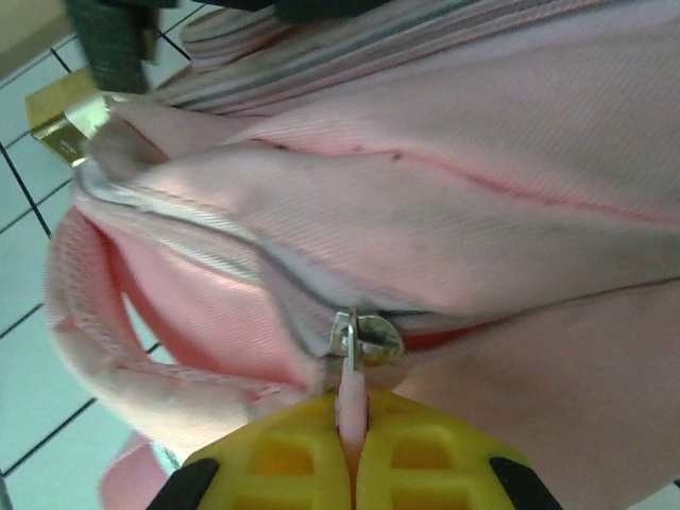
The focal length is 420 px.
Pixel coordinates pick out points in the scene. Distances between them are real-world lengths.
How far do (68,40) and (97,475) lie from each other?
475mm

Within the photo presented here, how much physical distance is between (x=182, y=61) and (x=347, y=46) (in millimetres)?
385

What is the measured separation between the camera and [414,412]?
0.078 meters

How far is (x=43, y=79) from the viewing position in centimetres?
45.9

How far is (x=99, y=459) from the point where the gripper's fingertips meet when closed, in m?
0.249

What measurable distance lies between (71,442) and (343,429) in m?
0.283

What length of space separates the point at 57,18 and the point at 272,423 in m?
0.672

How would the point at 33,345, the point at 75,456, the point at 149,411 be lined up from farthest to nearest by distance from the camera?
1. the point at 33,345
2. the point at 75,456
3. the point at 149,411

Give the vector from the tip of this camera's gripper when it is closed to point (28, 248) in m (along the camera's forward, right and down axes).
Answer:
(0.262, -0.268, -0.044)

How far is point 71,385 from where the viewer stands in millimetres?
291

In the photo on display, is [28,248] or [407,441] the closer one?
[407,441]

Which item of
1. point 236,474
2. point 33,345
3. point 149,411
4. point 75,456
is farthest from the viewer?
point 33,345

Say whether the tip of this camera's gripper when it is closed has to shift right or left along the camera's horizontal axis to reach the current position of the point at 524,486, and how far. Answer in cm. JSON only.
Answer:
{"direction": "right", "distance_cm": 2.3}

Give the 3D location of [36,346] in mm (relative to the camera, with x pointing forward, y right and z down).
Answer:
(311, -227, 65)

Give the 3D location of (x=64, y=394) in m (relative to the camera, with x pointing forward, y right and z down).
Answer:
(0.289, -0.191, 0.094)

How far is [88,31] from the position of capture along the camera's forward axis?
70 mm

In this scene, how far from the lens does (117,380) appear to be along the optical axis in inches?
4.56

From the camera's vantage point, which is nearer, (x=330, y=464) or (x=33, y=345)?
(x=330, y=464)

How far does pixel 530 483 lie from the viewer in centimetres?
5.6

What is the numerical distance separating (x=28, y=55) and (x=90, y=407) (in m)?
0.439

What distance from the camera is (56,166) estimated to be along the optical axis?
0.392 m

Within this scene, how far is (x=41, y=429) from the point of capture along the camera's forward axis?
0.281 meters

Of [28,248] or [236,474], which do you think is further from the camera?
[28,248]

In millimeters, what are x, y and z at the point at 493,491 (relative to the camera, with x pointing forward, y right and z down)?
(55, 20, 30)

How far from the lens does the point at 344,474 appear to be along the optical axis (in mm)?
60

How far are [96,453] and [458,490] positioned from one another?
28.6 cm

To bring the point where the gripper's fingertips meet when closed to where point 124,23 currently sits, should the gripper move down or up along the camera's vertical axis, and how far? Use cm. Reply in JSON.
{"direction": "up", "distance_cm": 7.4}
